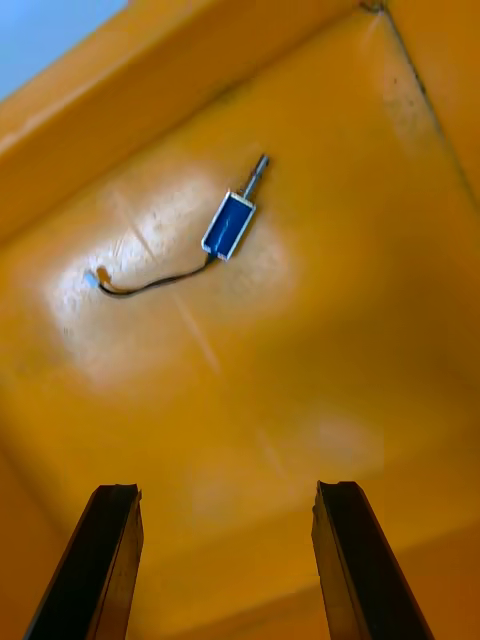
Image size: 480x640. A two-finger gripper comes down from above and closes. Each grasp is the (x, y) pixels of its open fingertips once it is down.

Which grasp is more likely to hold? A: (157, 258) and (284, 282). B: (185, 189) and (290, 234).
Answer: B

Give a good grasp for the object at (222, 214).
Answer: [[197, 207], [262, 245]]

